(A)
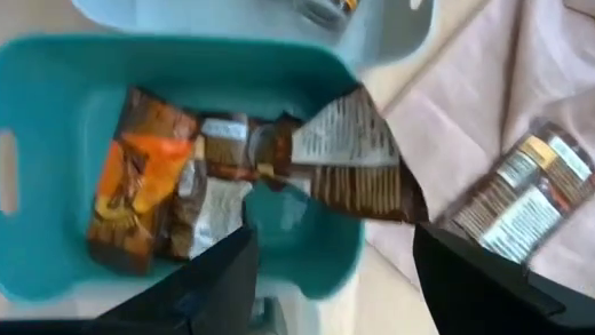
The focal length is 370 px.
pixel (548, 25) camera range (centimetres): 28.2
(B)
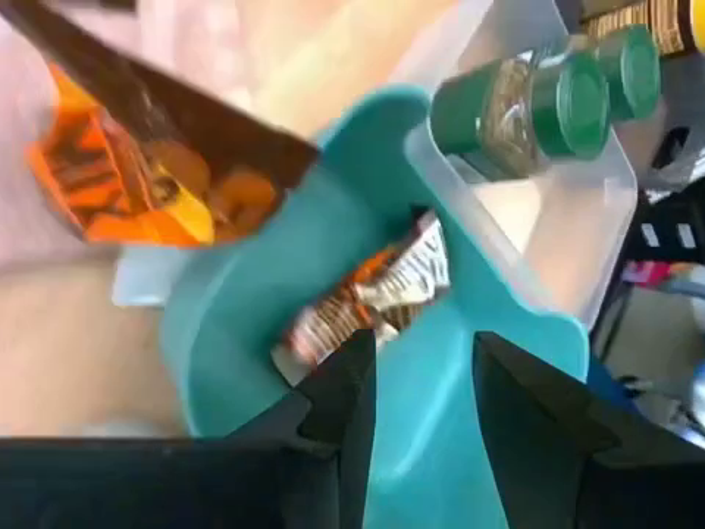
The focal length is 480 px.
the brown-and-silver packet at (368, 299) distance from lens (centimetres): 22.3
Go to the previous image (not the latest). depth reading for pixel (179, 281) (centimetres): 7.0
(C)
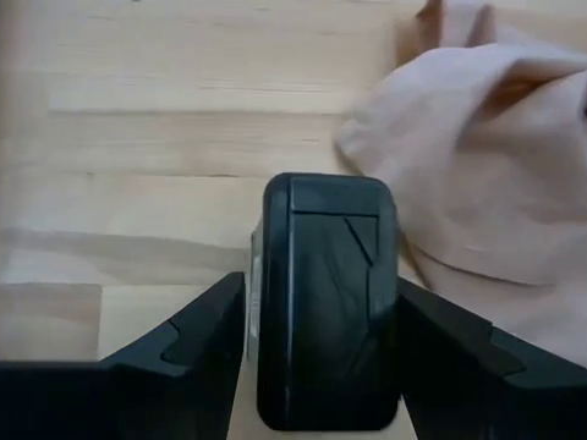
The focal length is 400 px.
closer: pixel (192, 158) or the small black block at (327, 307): small black block at (327, 307)
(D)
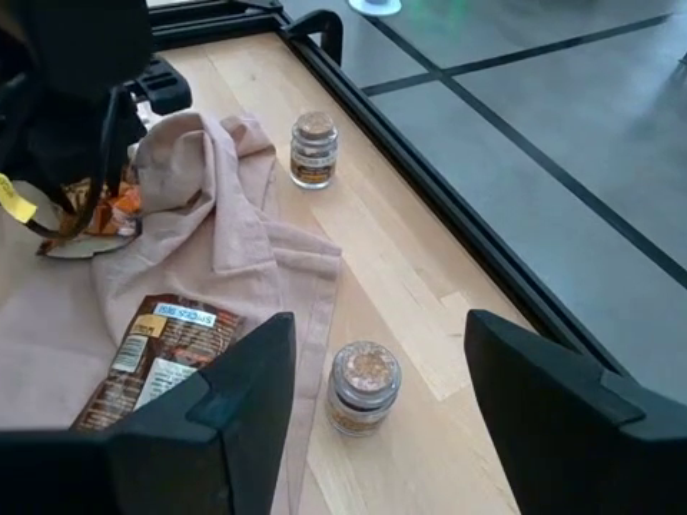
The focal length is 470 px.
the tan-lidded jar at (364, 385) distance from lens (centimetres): 25.7
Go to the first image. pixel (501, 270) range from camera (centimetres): 7.2
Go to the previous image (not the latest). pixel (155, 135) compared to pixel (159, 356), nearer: pixel (159, 356)
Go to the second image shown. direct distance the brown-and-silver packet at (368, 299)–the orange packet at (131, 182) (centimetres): 11.8
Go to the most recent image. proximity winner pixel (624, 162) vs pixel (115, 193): pixel (115, 193)
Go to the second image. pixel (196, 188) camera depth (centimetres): 11.2
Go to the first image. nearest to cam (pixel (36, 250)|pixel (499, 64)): pixel (36, 250)
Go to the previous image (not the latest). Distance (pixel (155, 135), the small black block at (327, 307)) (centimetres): 12.7
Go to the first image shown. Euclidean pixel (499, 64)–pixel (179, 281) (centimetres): 30.2
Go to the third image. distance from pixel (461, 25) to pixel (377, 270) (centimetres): 13.3
